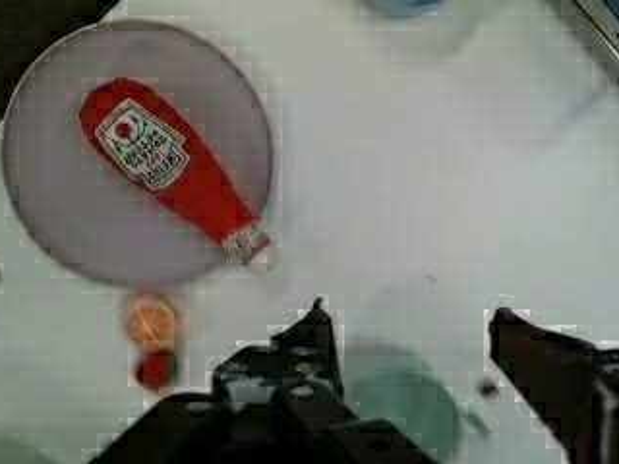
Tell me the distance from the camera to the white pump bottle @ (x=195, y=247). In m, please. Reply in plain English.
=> This photo doesn't show any white pump bottle.
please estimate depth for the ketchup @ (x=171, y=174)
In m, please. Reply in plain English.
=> The estimated depth of the ketchup @ (x=171, y=174) from the camera is 0.486 meters.
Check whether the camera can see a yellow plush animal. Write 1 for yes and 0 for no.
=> 0
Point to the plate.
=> (x=55, y=203)
